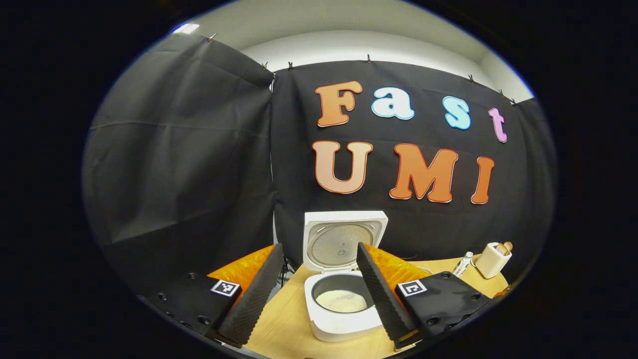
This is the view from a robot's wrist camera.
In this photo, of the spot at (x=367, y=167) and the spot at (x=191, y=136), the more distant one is the spot at (x=367, y=167).
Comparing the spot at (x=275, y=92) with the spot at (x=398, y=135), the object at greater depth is the spot at (x=275, y=92).
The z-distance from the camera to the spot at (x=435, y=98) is 594 mm.
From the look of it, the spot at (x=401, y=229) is 739 mm from the camera.
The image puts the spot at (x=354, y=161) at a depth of 802 mm.
